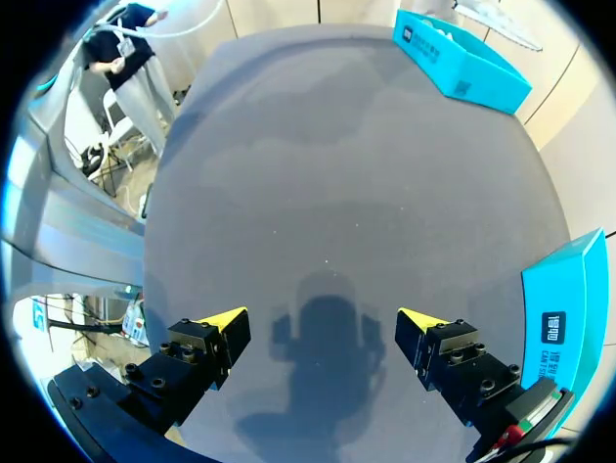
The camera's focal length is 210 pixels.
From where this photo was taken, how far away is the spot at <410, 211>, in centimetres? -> The depth is 25.2 centimetres.
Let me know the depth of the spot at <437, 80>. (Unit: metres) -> Close to 0.320 metres.
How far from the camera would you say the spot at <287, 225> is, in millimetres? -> The depth is 263 millimetres.
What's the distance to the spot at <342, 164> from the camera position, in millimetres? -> Estimated at 282 millimetres.
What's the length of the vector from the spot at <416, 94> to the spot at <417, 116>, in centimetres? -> Estimated: 8.7 centimetres.
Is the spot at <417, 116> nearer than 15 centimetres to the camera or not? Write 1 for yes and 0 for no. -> 0
